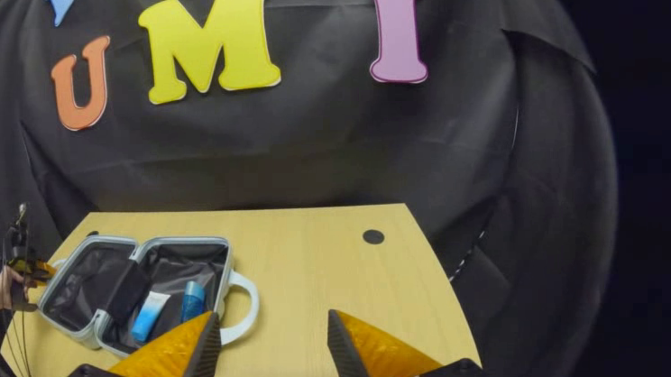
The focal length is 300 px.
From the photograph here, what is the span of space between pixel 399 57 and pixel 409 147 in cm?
27.5

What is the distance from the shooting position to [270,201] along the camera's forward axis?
847 mm

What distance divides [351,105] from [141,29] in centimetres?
58.7

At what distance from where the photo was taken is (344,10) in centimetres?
58.8

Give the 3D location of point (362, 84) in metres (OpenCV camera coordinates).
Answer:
(0.077, -0.291, 0.694)

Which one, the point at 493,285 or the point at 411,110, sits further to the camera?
the point at 493,285

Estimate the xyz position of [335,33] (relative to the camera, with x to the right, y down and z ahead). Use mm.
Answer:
(22, -415, 619)

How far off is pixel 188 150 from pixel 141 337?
557mm

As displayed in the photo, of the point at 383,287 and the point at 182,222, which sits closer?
the point at 383,287

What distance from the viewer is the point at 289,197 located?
847 millimetres

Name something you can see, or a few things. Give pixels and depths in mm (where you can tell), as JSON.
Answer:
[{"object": "pale grey suitcase", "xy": [92, 335], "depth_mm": 339}, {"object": "light blue tube", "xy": [149, 317]}, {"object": "wooden table", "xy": [307, 266], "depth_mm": 645}, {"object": "blue bottle", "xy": [191, 299]}]

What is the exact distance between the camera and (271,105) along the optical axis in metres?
0.70

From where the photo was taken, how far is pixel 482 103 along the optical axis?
745mm

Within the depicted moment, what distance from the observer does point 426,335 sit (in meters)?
0.48

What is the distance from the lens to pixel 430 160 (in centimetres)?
82.7

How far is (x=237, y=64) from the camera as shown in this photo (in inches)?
24.98

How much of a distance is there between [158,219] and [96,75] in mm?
539
